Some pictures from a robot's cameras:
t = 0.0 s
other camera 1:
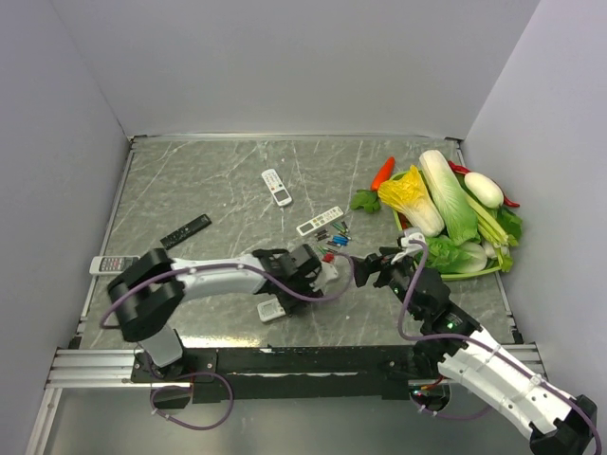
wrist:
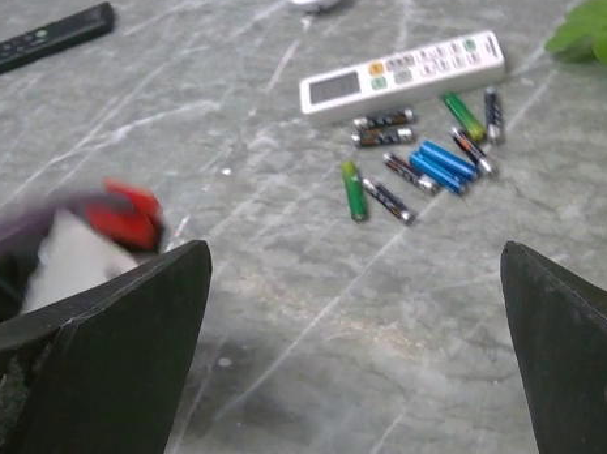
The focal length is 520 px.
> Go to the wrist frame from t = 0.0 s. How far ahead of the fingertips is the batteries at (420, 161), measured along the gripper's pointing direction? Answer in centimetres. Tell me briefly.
Looks like 15.3 cm.
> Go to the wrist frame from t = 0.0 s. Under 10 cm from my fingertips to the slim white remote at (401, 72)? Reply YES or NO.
NO
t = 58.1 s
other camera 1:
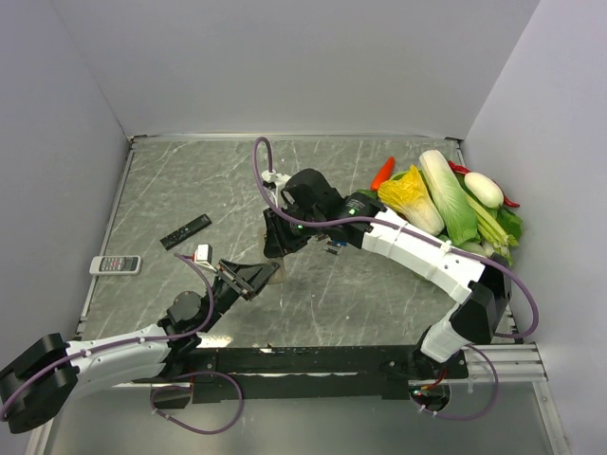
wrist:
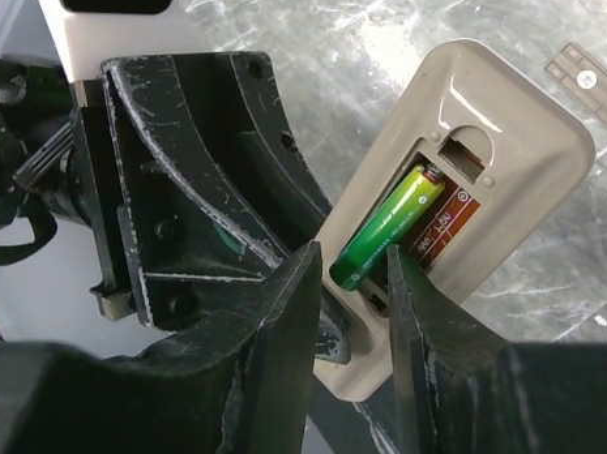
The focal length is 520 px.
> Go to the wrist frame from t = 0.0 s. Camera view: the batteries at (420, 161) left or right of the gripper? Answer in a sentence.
For the batteries at (420, 161), it's right.
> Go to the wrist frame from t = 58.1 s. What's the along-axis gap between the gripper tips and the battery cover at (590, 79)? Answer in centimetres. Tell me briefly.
About 17.5 cm along the axis.
